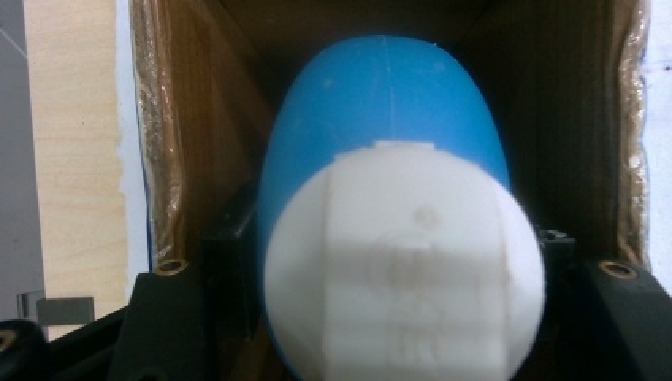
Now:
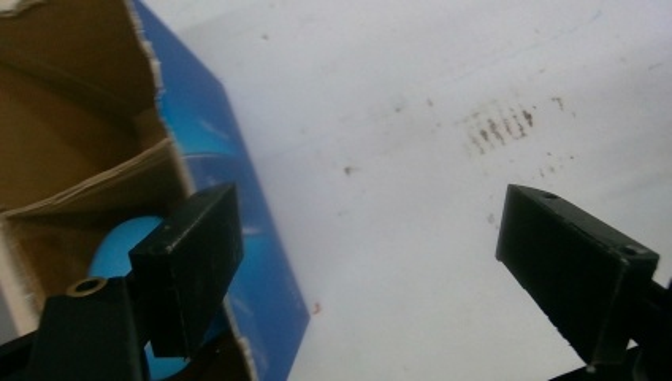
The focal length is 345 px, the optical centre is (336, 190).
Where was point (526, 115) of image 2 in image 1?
out of view
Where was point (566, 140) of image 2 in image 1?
out of view
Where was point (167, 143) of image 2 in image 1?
moved
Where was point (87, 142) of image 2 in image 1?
out of view
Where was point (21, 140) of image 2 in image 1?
out of view
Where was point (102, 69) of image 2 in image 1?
out of view
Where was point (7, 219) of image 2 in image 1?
out of view
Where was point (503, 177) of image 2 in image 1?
out of view
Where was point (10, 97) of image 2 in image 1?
out of view
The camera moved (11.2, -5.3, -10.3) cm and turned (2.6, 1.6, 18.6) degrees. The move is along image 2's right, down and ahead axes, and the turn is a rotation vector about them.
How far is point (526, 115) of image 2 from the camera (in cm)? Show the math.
Match in image 1: out of view, so can't triangulate
Depth by eye ≈ 33.0 cm
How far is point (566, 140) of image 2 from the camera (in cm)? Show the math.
Match in image 1: out of view, so can't triangulate
Depth by eye ≈ 32.9 cm
